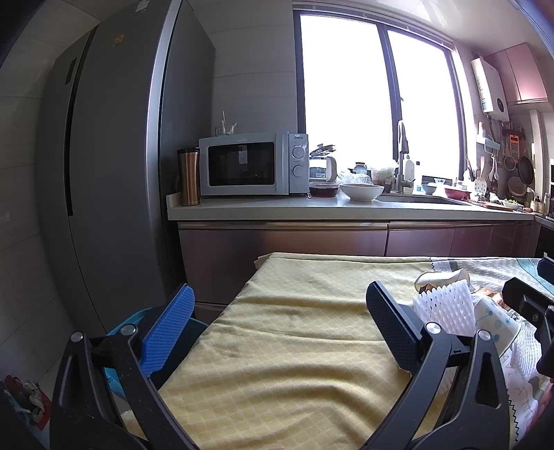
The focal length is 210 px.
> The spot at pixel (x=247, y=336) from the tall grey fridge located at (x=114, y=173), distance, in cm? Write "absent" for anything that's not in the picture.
Close to 66.2 centimetres.
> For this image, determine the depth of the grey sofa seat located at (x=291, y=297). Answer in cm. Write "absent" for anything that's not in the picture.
absent
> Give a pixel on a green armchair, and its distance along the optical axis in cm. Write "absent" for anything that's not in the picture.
absent
